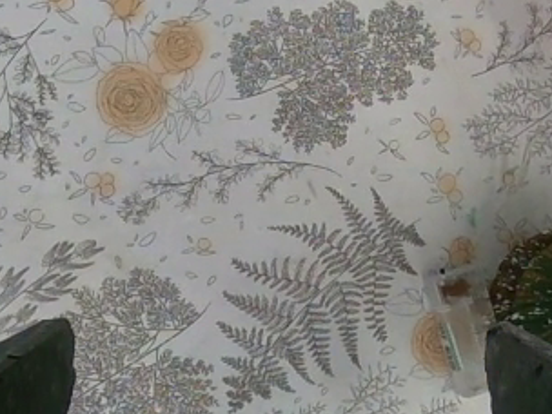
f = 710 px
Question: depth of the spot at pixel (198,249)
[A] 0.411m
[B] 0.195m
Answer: A

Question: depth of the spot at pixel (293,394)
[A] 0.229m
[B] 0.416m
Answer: B

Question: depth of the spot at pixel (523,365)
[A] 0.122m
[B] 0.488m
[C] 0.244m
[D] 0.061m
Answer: A

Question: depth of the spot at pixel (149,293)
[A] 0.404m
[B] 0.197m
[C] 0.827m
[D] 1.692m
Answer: A

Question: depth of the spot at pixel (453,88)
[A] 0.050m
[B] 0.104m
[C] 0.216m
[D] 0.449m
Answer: D

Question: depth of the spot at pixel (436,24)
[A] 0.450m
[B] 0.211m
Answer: A

